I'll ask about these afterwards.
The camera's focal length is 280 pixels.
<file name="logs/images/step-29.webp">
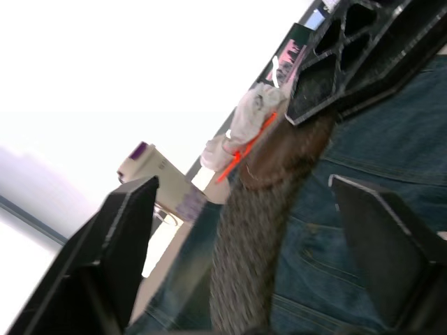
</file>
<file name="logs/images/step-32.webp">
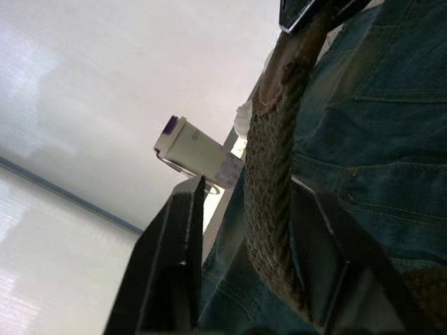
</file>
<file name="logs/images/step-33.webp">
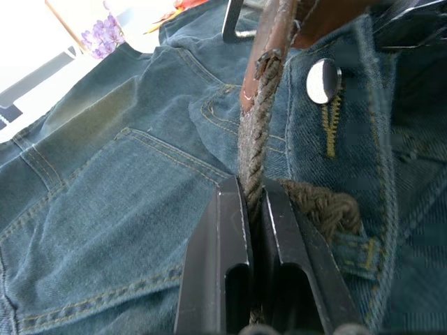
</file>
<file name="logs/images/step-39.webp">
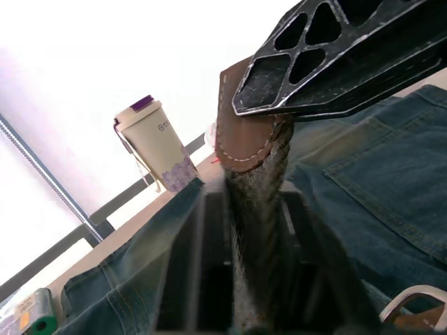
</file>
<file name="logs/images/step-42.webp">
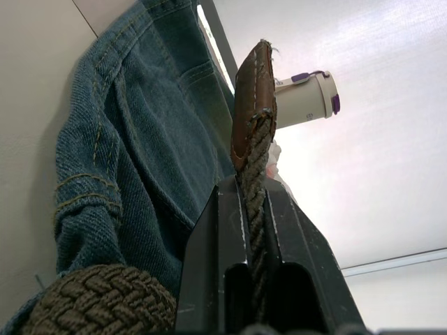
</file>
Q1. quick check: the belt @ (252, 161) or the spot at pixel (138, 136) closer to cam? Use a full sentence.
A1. Weighing the belt @ (252, 161) against the spot at pixel (138, 136) for camera distance, the nearer is the belt @ (252, 161).

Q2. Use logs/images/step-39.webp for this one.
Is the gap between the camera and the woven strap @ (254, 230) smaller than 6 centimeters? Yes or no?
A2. No.

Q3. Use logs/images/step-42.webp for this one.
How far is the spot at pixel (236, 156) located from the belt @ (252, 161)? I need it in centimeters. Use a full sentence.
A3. Measured point to point, the spot at pixel (236, 156) and the belt @ (252, 161) are 0.9 centimeters apart.

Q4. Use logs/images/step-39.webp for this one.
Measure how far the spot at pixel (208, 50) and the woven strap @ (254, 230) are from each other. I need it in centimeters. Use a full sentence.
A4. The straight-line distance between the spot at pixel (208, 50) and the woven strap @ (254, 230) is 84.6 centimeters.

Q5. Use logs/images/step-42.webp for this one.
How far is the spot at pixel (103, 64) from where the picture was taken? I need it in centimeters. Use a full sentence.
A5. The camera sees the spot at pixel (103, 64) at a depth of 14.0 centimeters.

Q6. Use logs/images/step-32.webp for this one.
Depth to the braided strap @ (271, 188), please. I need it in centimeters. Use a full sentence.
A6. The range from the camera to the braided strap @ (271, 188) is 7.5 centimeters.

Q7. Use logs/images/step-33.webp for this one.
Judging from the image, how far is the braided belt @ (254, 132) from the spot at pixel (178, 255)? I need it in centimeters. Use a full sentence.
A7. The braided belt @ (254, 132) and the spot at pixel (178, 255) sit about 9.3 centimeters from each other.

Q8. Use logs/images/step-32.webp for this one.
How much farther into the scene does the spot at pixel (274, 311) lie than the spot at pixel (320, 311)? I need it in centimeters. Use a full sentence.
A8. Behind the spot at pixel (320, 311), at a greater camera distance, sits the spot at pixel (274, 311), by 19.2 centimeters.

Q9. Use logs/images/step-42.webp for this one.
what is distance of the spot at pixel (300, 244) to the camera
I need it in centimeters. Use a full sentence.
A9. From where the picture was taken, the spot at pixel (300, 244) is about 6.2 centimeters away.

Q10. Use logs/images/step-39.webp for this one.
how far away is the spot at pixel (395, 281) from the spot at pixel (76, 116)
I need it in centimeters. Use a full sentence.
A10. The 3D distance between the spot at pixel (76, 116) and the spot at pixel (395, 281) comes to 72.1 centimeters.

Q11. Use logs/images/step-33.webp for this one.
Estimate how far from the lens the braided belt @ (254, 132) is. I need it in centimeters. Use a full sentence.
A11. The z-distance from the camera to the braided belt @ (254, 132) is 7.3 centimeters.

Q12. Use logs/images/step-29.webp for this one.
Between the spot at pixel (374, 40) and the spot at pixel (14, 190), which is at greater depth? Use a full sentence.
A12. As for the spot at pixel (374, 40) and the spot at pixel (14, 190), the farther away is the spot at pixel (14, 190).

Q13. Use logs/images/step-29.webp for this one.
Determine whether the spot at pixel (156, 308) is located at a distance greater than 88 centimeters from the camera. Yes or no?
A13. No.

